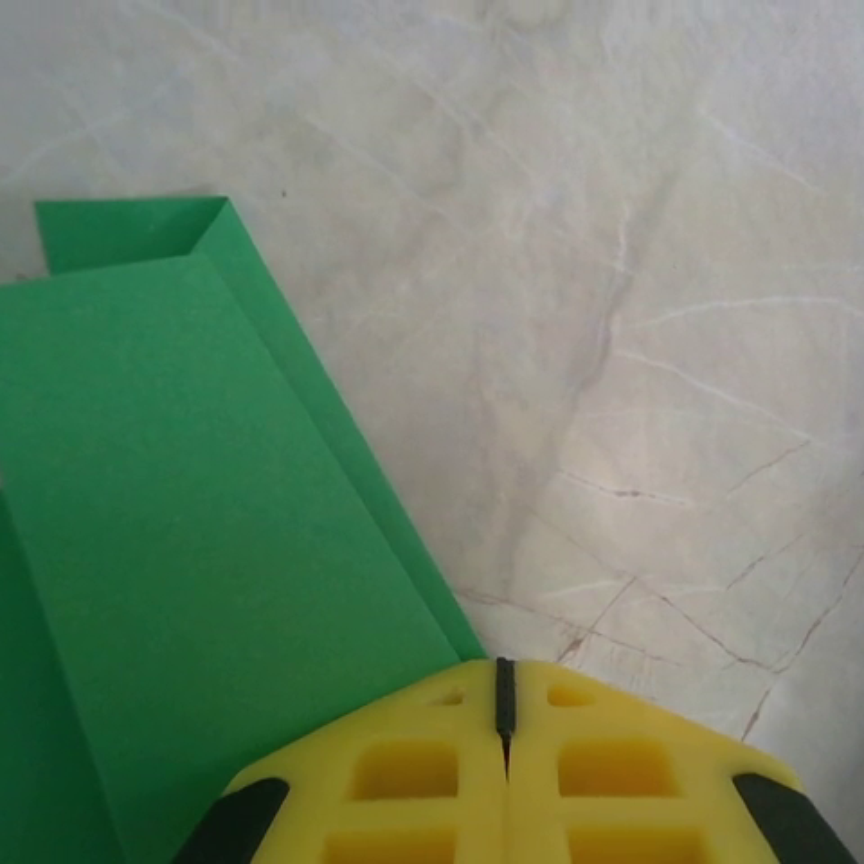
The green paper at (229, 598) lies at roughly 6.7 cm from the camera.
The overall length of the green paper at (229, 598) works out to 4.8 cm.
